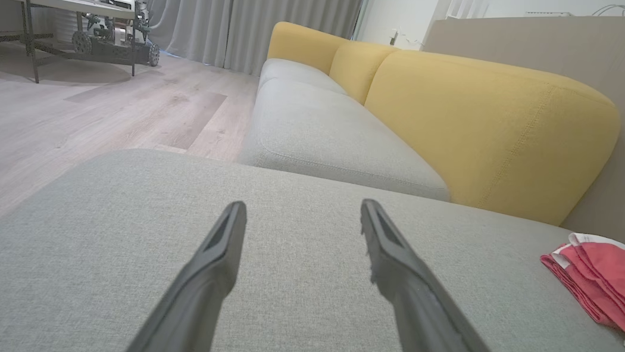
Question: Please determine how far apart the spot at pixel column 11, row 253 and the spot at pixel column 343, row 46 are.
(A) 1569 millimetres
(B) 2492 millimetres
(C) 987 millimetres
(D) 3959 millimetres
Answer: (B)

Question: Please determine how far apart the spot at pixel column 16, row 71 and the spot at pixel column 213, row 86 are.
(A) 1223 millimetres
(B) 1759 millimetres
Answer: (A)

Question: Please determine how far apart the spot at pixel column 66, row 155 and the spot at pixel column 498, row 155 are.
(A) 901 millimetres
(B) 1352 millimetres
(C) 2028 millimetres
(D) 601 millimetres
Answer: (B)

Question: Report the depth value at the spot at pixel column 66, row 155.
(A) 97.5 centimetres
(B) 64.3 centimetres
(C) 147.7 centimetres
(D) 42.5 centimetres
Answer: (A)

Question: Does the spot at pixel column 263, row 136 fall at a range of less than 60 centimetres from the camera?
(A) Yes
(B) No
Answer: (B)

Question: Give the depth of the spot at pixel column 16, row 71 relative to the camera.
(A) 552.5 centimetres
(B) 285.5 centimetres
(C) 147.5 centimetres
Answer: (C)

